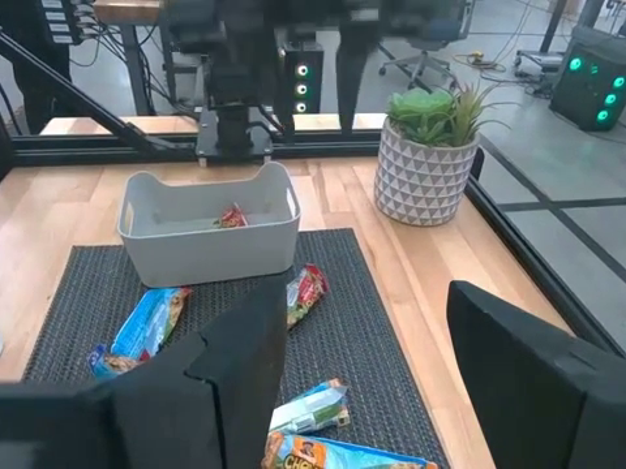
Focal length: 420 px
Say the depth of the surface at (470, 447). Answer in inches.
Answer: 14.0in
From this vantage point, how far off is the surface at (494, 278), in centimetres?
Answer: 52.5cm
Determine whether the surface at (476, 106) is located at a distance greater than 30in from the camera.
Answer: Nope
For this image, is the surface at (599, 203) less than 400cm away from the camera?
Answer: Yep
